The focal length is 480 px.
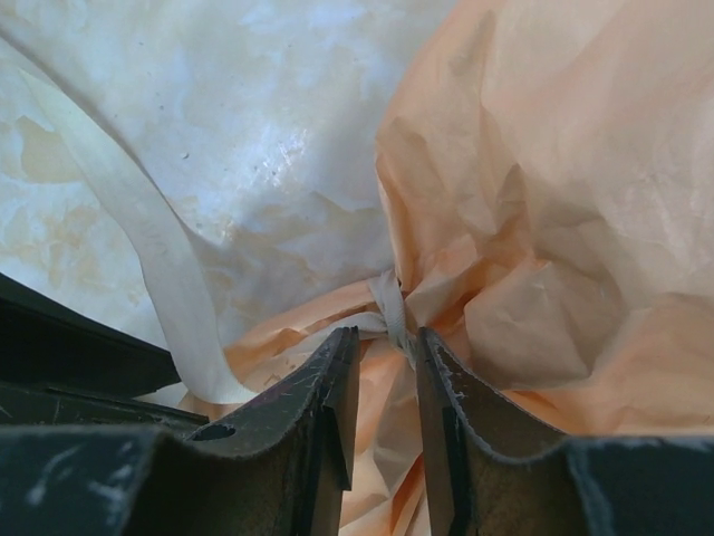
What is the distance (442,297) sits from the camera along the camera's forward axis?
0.475 ft

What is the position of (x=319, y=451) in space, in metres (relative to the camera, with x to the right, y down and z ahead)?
(-0.006, 0.031, 0.082)

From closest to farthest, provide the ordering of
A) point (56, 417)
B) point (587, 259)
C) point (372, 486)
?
point (587, 259)
point (56, 417)
point (372, 486)

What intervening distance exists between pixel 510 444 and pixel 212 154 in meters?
0.18

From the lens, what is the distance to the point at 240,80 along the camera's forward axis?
20.3cm

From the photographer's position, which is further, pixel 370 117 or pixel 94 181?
pixel 94 181

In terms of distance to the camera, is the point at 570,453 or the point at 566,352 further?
the point at 566,352

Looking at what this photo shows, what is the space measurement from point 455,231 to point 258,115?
0.350 ft

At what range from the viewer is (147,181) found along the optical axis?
0.22 m

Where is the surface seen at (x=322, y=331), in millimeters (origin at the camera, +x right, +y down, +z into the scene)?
(-10, 20, 155)

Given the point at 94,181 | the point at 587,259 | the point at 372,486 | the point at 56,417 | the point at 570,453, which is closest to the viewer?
the point at 570,453

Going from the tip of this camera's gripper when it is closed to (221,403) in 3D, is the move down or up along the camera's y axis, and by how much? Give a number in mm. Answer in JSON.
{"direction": "down", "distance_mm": 25}

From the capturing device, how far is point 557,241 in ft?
0.33

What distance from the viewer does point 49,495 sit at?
3.2cm

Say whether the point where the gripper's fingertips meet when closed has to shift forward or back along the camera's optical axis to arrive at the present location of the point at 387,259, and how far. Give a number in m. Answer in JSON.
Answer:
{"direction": "forward", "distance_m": 0.041}

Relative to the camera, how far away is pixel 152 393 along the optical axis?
0.610 ft

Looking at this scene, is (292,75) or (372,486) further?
(292,75)

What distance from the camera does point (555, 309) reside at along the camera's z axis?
0.361 ft

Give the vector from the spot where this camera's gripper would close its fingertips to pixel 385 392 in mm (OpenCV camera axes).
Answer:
(0, 17, 2)

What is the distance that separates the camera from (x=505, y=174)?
0.343 feet

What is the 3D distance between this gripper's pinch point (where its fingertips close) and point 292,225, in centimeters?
7.4

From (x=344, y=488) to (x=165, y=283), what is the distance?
13.9cm

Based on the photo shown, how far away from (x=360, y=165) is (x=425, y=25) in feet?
0.19

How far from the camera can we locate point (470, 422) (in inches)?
3.00

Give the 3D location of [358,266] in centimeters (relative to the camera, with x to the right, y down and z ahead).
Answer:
(0.1, -0.1, 19.4)

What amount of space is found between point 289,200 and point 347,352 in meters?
0.10
